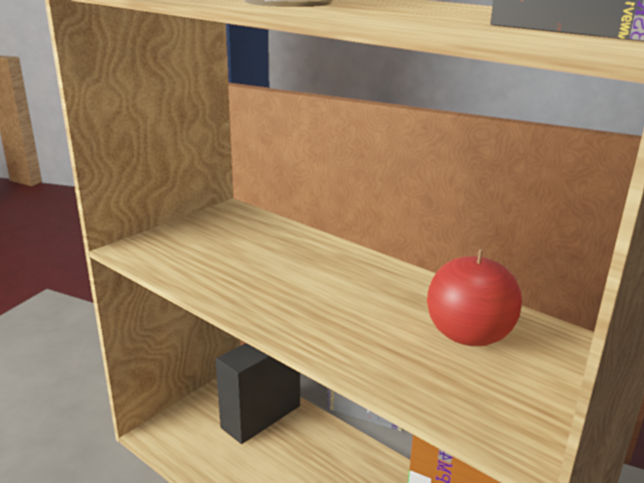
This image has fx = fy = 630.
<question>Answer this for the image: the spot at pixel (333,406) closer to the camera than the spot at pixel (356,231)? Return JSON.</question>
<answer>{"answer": true}</answer>
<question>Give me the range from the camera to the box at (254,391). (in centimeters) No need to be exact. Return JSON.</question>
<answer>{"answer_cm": 67}</answer>
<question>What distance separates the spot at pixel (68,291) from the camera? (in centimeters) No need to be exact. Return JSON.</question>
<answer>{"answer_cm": 239}</answer>
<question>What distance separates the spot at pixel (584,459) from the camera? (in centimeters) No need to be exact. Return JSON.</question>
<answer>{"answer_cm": 34}</answer>
